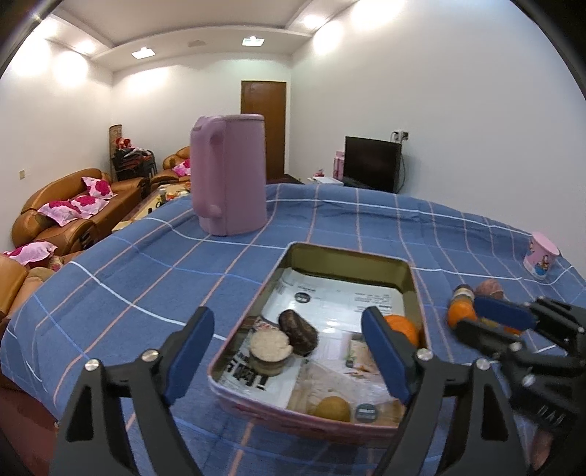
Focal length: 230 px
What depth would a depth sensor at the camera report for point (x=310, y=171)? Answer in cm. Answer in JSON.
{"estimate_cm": 340.6}
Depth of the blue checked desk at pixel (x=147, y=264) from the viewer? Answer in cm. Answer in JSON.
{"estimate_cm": 28.8}
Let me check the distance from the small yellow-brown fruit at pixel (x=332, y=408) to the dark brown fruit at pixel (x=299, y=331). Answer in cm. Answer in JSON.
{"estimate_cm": 7.0}
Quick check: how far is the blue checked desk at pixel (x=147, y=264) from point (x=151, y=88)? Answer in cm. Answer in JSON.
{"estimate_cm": 455.8}
